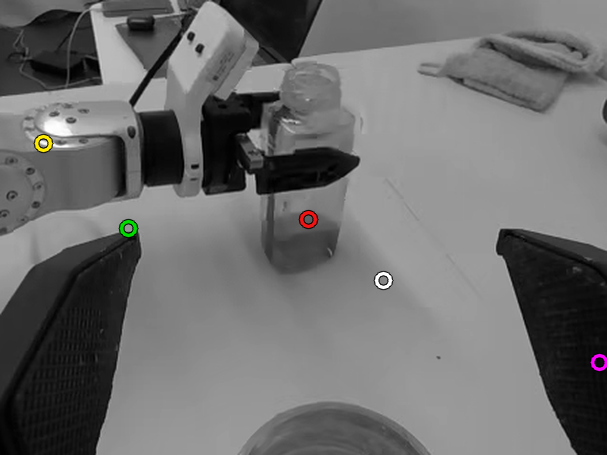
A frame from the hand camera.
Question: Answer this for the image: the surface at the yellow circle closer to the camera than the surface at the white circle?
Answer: yes

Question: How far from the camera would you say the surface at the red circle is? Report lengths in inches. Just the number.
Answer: 15.0

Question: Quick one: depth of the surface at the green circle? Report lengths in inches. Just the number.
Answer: 16.4

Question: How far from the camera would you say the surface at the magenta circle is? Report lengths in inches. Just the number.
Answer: 3.1

